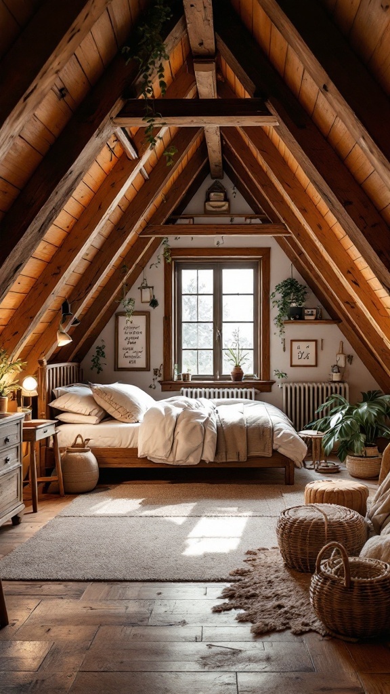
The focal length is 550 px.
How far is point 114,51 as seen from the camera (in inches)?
117

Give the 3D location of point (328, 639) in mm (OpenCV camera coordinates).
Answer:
(584, 1282, 2406)

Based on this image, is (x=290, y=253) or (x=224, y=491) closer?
(x=224, y=491)

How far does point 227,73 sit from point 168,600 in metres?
3.83

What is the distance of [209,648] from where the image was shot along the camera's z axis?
91.7 inches

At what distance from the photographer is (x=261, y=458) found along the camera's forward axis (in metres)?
5.02

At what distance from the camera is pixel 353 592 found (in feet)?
7.70

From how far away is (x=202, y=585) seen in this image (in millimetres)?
2971

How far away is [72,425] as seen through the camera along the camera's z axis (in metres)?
5.31

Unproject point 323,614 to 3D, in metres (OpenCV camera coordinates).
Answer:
(0.57, 1.19, 2.43)

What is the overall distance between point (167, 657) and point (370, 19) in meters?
2.65

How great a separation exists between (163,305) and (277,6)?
4.82 meters

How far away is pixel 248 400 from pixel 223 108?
12.2ft

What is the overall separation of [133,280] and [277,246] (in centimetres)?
189

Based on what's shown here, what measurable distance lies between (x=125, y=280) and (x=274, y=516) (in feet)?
12.0

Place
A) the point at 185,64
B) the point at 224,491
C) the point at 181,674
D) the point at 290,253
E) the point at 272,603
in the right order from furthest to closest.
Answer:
the point at 290,253
the point at 224,491
the point at 185,64
the point at 272,603
the point at 181,674

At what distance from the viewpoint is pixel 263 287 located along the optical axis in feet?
23.0

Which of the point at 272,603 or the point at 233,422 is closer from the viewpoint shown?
the point at 272,603

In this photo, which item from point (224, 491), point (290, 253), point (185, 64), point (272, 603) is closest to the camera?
point (272, 603)

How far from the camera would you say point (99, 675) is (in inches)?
84.4

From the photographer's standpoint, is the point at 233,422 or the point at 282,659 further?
the point at 233,422

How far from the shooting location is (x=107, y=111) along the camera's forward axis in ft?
10.0

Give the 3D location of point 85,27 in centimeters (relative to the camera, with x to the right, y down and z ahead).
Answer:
(-47, -136, 234)
